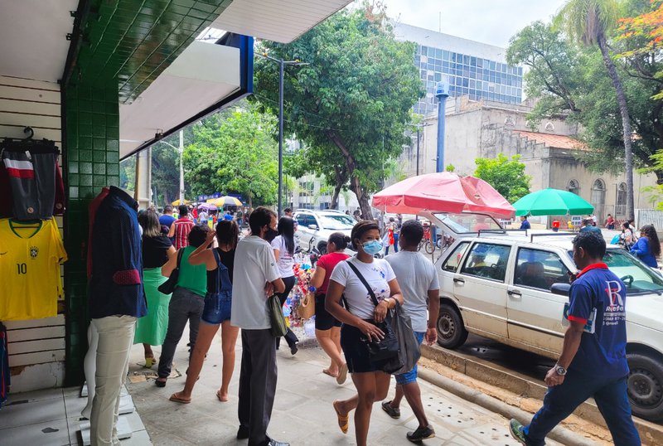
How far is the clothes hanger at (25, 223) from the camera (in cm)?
375.7
